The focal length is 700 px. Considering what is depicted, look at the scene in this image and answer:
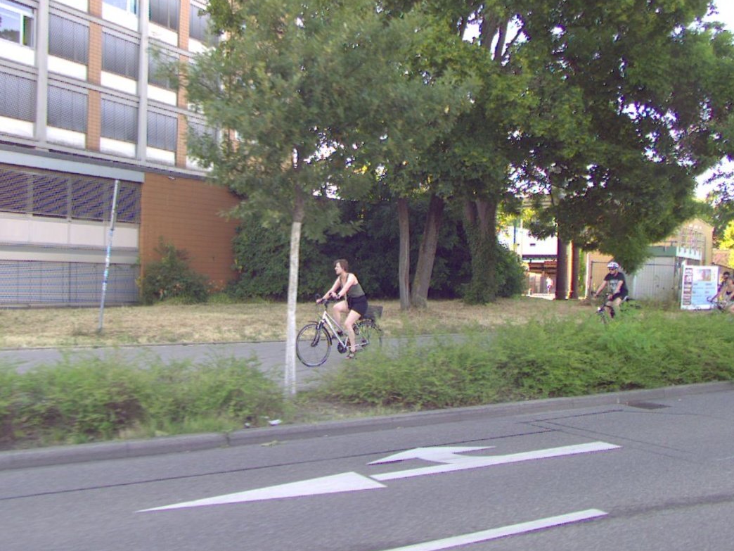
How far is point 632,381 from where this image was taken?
10861mm

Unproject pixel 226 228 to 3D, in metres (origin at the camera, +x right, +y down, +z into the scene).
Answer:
(-5.73, -1.87, 28.01)

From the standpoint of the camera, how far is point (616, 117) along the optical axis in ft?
67.4

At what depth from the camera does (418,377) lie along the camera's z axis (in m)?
8.83

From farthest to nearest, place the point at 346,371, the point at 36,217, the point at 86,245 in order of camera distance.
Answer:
the point at 86,245 → the point at 36,217 → the point at 346,371

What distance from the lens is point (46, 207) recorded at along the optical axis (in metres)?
21.5

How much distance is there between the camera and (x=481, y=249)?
88.3 ft

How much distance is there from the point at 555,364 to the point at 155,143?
36032 mm

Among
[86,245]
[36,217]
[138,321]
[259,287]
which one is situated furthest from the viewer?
[259,287]

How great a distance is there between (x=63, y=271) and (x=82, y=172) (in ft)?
11.0

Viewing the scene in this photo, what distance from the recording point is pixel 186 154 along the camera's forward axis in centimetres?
834

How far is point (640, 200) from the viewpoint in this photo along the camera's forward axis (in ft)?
67.7

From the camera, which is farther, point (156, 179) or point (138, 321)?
point (156, 179)

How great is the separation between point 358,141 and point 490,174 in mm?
10990

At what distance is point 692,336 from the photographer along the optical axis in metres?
11.9

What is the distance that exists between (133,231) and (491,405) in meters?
18.9

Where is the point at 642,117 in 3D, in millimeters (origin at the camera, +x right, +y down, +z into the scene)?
(7432, -4131, 20378)

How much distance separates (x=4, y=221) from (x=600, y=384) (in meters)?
17.9

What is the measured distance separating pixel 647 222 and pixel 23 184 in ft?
65.3

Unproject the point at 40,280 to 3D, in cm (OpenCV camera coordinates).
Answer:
(-1050, 15, 2133)

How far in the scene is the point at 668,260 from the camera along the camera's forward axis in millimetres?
31604

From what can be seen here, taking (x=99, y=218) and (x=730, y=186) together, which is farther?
(x=99, y=218)

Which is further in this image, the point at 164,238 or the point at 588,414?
the point at 164,238
